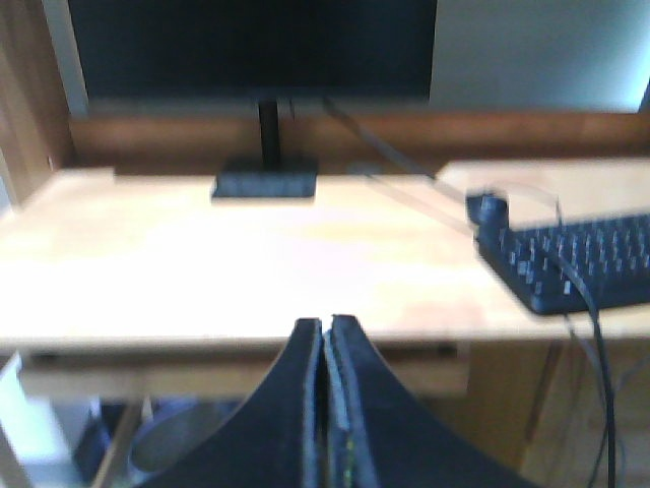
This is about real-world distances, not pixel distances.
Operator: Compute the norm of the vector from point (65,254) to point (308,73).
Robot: 437 mm
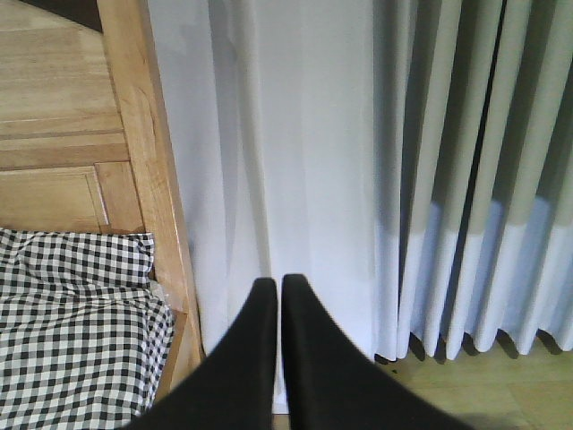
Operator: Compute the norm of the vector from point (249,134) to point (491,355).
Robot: 997 mm
